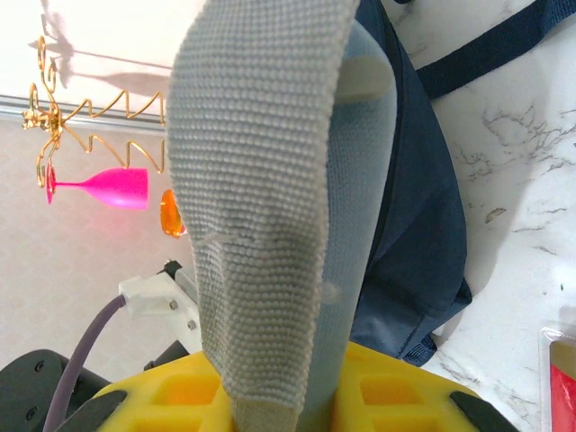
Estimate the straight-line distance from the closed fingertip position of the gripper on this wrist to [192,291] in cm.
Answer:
13.1

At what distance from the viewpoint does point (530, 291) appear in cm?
19.4

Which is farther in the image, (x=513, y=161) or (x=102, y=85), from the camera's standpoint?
(x=102, y=85)

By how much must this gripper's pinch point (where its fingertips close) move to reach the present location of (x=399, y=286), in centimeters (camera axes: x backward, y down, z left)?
(-12.3, 0.5, -6.7)

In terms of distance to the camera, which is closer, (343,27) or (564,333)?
(343,27)

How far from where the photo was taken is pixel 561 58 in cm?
18.1

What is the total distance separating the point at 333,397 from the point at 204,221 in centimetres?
4.0

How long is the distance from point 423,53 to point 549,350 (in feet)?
0.687

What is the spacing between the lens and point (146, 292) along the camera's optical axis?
22.0 cm

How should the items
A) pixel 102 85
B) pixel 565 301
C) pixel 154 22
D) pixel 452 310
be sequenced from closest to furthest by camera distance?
pixel 565 301, pixel 452 310, pixel 154 22, pixel 102 85

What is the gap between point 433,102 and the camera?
0.823ft

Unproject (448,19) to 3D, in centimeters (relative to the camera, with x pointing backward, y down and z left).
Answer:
(-24.0, -13.7, -11.0)

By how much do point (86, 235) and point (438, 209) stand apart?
78.0 cm

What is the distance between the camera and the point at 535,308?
0.630ft

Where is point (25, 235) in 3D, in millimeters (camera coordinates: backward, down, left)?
(-725, 34, 542)

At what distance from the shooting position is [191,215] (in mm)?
63

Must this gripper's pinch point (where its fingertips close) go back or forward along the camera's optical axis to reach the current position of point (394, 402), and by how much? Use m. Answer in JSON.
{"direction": "back", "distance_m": 0.023}

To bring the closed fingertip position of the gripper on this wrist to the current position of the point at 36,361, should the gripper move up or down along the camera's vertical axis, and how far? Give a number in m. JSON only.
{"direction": "down", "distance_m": 0.048}

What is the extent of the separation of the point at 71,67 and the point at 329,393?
77.0cm

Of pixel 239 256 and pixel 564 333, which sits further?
pixel 564 333

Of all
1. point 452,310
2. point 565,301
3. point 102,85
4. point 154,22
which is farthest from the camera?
point 102,85

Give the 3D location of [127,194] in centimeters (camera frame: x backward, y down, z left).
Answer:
(-67.4, -4.6, 30.7)

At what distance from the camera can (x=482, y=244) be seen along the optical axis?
219mm

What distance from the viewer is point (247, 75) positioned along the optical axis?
0.053m

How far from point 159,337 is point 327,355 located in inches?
32.79

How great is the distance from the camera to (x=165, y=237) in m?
0.854

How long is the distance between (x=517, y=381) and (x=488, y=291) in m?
0.051
